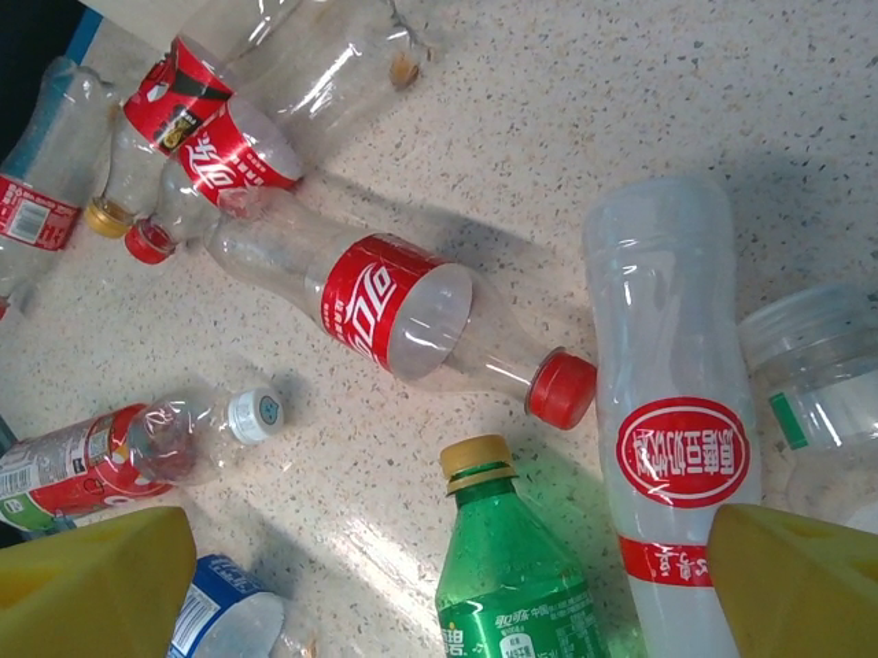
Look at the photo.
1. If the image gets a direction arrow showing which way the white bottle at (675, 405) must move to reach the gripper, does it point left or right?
Left.
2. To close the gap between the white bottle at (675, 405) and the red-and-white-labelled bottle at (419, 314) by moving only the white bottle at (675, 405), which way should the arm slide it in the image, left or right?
Left.
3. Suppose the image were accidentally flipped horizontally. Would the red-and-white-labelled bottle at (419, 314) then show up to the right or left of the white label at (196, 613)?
Left.
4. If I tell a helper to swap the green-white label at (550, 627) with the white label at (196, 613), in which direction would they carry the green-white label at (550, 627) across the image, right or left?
Left.
